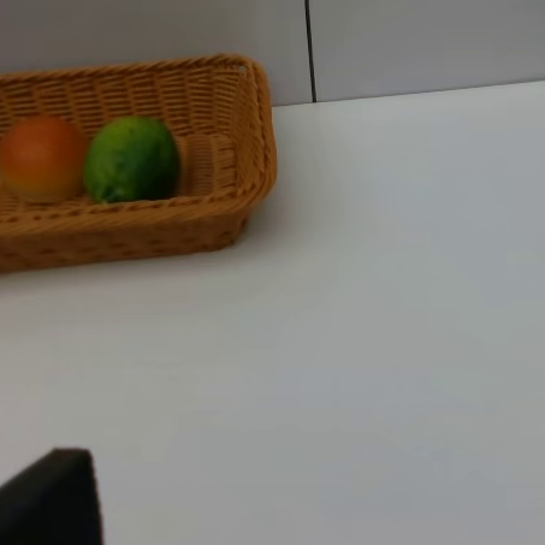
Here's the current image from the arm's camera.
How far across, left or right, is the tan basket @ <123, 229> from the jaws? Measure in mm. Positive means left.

149

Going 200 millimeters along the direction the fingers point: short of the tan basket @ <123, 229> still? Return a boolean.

True

